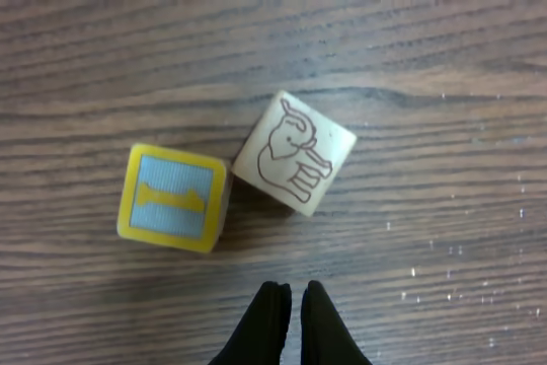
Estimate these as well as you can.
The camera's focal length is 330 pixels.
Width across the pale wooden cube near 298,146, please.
0.029m
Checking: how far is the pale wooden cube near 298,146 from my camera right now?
0.103m
